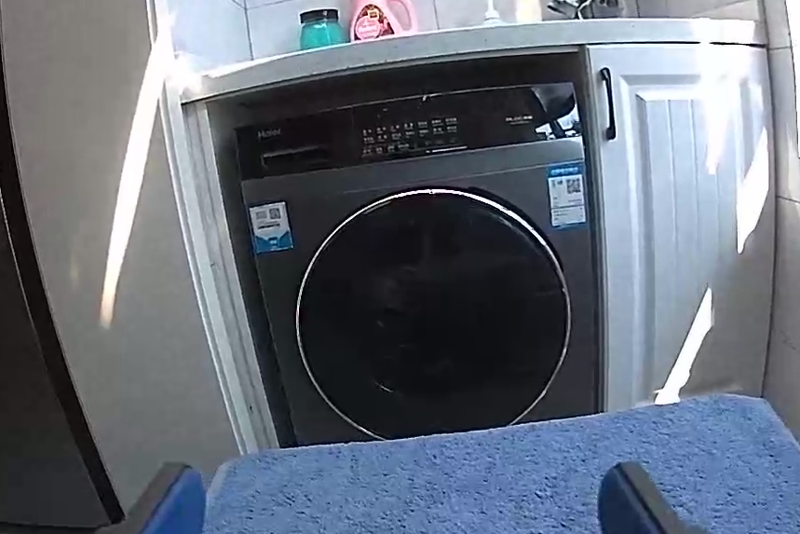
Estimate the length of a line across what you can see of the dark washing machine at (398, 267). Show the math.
Physical size ≈ 59.3 cm
Opposite edges: (259, 283), (593, 245)
Size in pixels = √((593 − 259)² + (283 − 245)²) = 336 px
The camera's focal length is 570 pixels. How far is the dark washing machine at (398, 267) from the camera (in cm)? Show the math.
Depth = focal length × physical size ÷ size in pixels = 570 × 59.3 ÷ 336 = 100.6 cm
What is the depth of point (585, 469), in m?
0.50
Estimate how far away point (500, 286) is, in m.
0.96
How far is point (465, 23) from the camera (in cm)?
141.9
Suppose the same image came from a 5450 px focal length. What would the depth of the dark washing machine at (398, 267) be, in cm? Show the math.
Depth = focal length × physical size ÷ size in pixels = 5450 × 59.3 ÷ 336 = 961.9 cm
